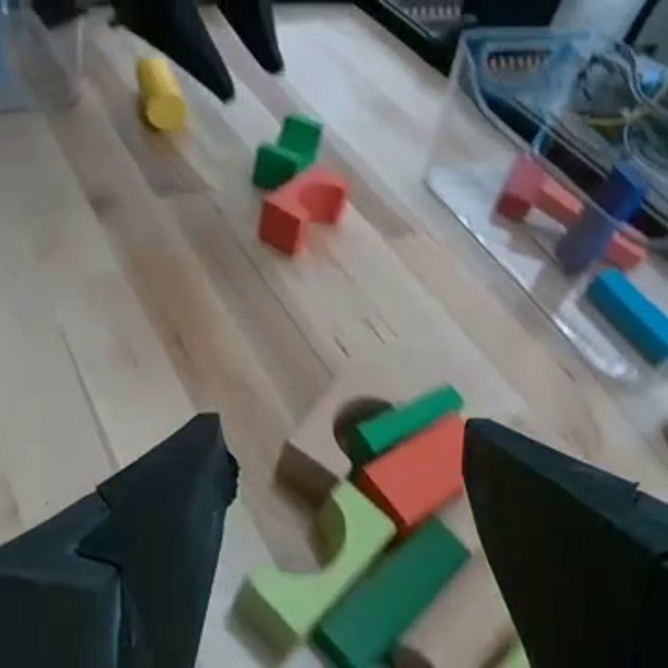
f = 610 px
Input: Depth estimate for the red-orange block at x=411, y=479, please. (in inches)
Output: 10.3
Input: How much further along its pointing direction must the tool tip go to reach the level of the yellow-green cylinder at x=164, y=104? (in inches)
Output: 14.5
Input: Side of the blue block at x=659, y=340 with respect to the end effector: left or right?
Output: right
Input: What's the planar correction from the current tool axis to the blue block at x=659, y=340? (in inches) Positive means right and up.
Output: [+8.6, -3.2]
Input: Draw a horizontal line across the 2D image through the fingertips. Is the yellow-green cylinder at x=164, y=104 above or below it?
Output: above
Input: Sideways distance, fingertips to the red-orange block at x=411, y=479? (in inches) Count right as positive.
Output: +1.5
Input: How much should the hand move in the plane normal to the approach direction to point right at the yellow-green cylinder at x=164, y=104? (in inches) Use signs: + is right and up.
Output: [-4.2, +2.3]
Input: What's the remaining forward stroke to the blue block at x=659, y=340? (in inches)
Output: 10.3
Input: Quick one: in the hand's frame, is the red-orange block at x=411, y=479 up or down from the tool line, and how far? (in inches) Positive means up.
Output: -3.7
